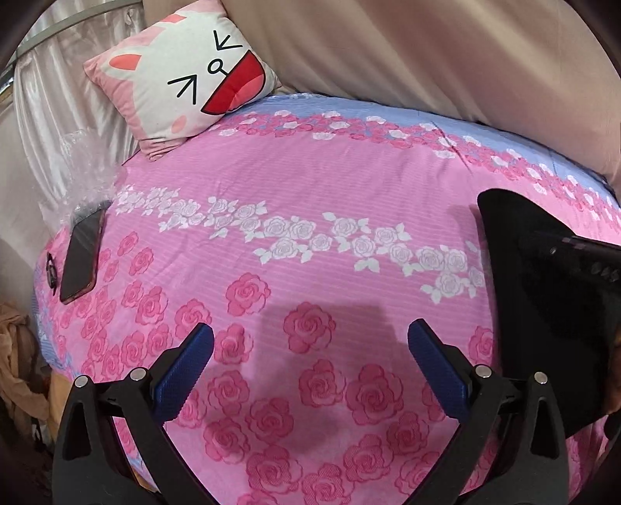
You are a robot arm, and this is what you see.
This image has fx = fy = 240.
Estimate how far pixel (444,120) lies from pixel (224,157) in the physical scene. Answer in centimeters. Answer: About 44.2 cm.
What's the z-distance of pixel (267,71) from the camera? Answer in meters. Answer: About 0.452 m.
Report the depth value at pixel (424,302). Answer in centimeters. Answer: About 16.7 cm.
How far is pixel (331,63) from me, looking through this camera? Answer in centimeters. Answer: About 39.2 cm.
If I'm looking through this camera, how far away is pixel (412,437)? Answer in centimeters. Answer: About 10.7 cm.
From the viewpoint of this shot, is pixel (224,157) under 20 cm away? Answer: No.
